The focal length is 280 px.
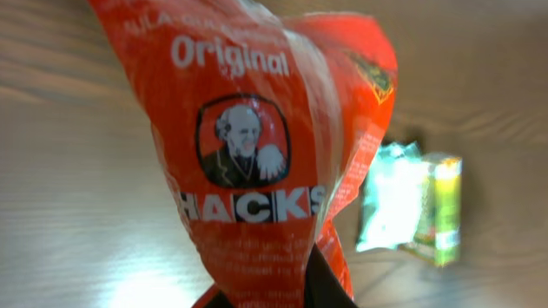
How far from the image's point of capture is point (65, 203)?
0.209m

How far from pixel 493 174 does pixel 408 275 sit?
0.824ft

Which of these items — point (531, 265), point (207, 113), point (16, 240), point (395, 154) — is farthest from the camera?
point (531, 265)

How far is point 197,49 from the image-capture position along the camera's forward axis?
6.1cm

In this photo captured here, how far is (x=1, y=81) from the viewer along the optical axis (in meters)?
0.188

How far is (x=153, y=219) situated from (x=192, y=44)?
0.693ft

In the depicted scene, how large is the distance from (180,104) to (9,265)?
231mm

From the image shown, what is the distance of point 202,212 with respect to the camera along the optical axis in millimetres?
63

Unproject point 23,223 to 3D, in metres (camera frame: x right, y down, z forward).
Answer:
(-0.177, 0.049, 0.199)

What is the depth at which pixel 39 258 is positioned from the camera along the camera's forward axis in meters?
0.204

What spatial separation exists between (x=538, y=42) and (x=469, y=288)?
1.553 ft

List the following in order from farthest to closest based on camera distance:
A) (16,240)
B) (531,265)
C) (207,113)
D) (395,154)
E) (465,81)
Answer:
(531,265), (465,81), (395,154), (16,240), (207,113)

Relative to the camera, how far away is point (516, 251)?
0.549 m

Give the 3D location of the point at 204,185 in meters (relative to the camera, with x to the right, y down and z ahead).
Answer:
(-0.015, 0.007, 0.062)

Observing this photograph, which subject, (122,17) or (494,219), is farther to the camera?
(494,219)

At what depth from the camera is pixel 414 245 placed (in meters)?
0.367

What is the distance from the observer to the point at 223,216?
0.203 ft

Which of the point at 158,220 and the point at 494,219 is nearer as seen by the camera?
the point at 158,220

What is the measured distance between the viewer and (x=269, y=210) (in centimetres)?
6.1

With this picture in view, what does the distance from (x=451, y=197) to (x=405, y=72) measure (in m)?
0.167

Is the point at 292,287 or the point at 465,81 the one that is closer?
the point at 292,287

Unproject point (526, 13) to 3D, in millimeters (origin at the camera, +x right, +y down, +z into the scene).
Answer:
(451, -251, 496)

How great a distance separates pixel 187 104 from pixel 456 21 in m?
0.484
